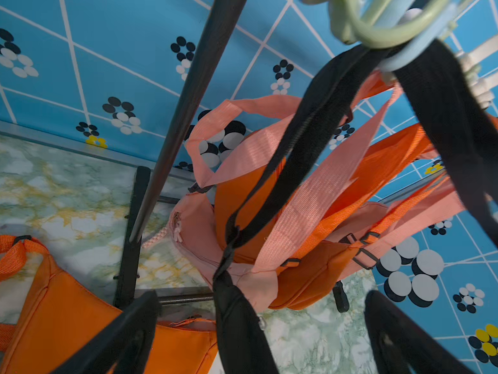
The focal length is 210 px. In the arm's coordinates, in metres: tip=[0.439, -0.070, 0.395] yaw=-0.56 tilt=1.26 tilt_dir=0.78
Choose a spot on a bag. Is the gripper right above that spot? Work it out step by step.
Bag: pixel (65, 315)
Where the gripper would land: (114, 358)
Error right in the picture ≈ -0.083 m
Error up in the picture ≈ 0.039 m
Picture right, in the arm's axes = (cos(yaw), sin(yaw)) = (cos(-0.56), sin(-0.56)) = (0.847, -0.531)
Picture up, in the arm's axes = (-sin(yaw), cos(yaw)) = (0.531, 0.847)
Move = error right × picture right + error up × picture up = -0.083 × (0.847, -0.531) + 0.039 × (0.531, 0.847) = (-0.050, 0.077) m
New position = tip + move = (0.439, -0.070) + (-0.050, 0.077) = (0.389, 0.007) m
Distance to move = √((-0.050)² + 0.077²) = 0.092 m
Lined up (within 0.02 m)? 0.092 ≥ 0.02, so no
